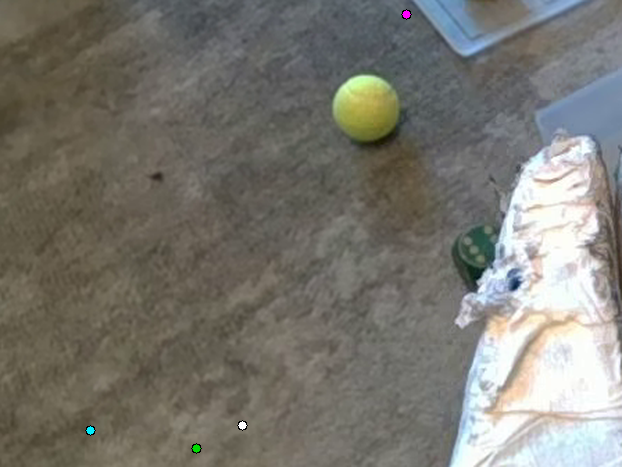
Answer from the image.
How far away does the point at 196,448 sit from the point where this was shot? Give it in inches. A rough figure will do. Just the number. 31
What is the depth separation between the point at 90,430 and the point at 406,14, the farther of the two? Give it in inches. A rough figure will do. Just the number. 7
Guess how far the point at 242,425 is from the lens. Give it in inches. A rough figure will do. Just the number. 31
